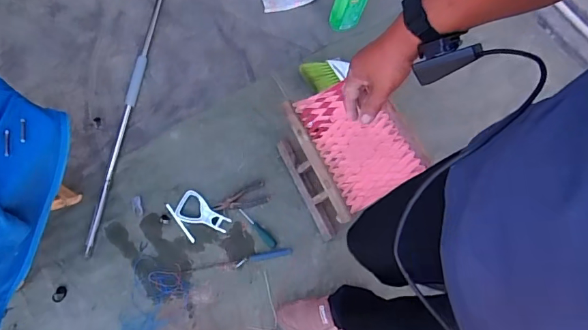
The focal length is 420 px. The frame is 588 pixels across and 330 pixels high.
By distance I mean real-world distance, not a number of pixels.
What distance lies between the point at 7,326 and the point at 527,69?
1.696m

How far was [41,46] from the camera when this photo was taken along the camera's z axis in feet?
4.311

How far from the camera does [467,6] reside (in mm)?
444

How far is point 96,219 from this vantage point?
117.0 centimetres

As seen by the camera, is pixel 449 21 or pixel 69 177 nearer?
pixel 449 21

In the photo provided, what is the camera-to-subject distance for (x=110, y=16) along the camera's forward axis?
56.11 inches

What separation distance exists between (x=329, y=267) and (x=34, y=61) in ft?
3.775

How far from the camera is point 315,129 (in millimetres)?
1041

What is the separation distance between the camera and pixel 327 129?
3.407 ft

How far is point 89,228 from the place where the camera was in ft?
3.779

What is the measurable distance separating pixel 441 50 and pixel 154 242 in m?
0.955

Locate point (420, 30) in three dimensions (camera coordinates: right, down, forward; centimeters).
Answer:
(13.8, -15.1, 48.2)

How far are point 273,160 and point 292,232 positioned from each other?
0.721ft

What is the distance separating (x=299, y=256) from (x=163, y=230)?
0.396 meters

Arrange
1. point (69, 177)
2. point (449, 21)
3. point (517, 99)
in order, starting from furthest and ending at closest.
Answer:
point (517, 99) > point (69, 177) > point (449, 21)

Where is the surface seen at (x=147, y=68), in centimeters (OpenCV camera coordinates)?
(-49.7, -32.5, 135.7)

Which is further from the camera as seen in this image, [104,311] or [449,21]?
[104,311]

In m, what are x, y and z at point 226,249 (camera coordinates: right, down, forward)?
(-0.196, 0.238, 1.208)

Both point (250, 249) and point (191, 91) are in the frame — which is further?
point (191, 91)

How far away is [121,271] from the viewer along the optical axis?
115.5cm

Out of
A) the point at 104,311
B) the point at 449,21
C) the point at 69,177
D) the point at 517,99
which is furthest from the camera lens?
the point at 517,99

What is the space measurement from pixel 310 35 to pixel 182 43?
0.445 metres

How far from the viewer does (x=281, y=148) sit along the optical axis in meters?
1.293
